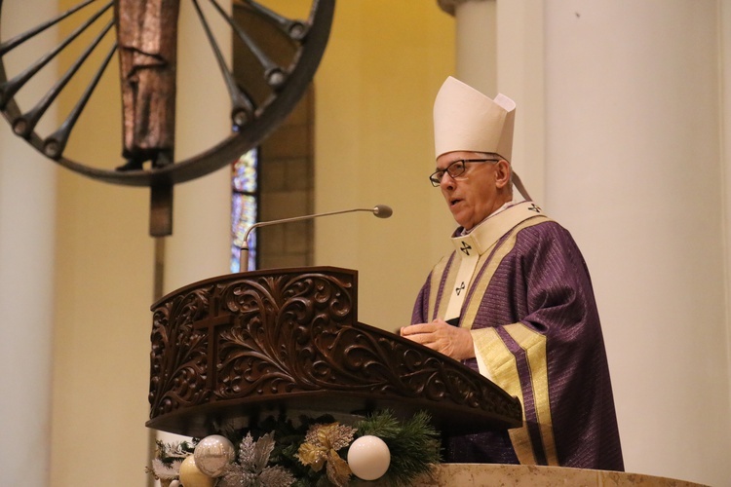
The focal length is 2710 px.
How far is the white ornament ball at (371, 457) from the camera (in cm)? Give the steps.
Opposite edges: (368, 435), (368, 480)
Actual span: about 10.4 cm
Span in the image = 480 - 435 = 45 px
Distance from the camera = focal length * actual span / span in the image = 2710 * 10.4 / 45 = 626.3 cm
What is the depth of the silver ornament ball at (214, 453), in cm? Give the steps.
Opposite edges: (214, 434), (214, 478)
Actual span: about 10.2 cm
Span in the image = 478 - 434 = 44 px
Distance from the camera = focal length * actual span / span in the image = 2710 * 10.2 / 44 = 628.2 cm
